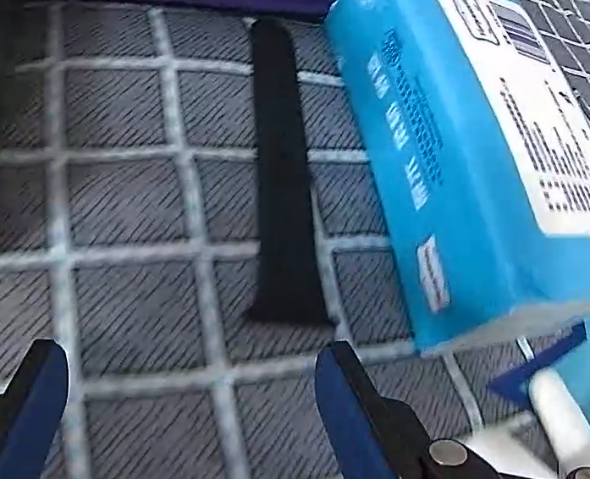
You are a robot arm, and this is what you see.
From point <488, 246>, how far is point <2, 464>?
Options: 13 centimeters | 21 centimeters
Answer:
13 centimeters
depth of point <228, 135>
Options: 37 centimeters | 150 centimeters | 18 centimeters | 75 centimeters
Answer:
18 centimeters
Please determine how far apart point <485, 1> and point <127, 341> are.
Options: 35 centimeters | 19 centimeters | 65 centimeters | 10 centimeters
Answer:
19 centimeters
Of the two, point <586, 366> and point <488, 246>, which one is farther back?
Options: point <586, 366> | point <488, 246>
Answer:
point <586, 366>
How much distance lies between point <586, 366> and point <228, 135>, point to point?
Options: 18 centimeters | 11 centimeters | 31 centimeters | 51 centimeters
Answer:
18 centimeters
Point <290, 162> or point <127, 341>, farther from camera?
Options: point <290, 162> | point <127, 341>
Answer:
point <290, 162>
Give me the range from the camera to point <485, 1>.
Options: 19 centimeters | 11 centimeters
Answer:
19 centimeters
